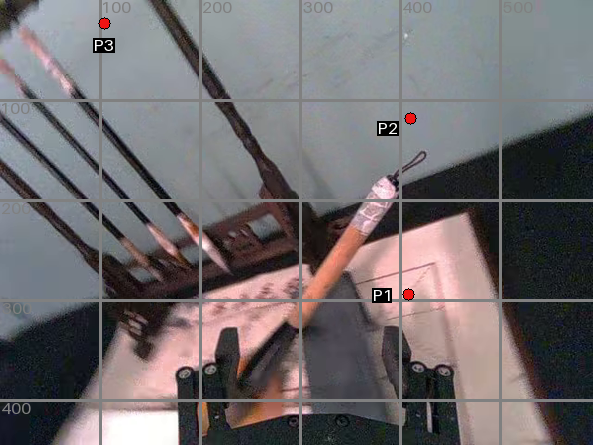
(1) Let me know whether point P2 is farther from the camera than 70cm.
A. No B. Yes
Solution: A
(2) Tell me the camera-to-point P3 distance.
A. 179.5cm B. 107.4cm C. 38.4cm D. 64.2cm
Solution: C
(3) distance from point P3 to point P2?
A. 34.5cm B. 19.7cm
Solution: A
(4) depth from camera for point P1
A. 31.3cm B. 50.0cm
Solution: A
